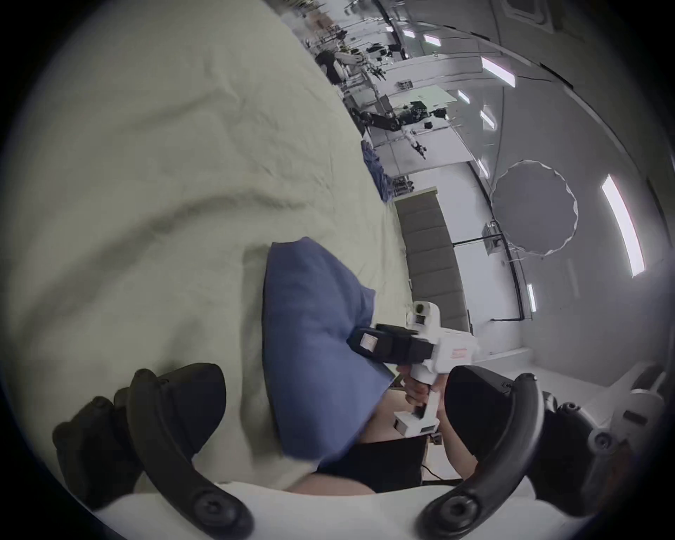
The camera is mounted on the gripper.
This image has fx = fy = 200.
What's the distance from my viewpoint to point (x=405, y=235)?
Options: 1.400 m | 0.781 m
1.400 m

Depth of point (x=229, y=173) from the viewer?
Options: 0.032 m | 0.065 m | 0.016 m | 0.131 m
0.131 m

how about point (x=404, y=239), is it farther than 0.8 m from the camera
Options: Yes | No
Yes

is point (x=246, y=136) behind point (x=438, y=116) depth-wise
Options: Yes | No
No

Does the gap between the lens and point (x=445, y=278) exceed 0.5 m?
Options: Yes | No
Yes

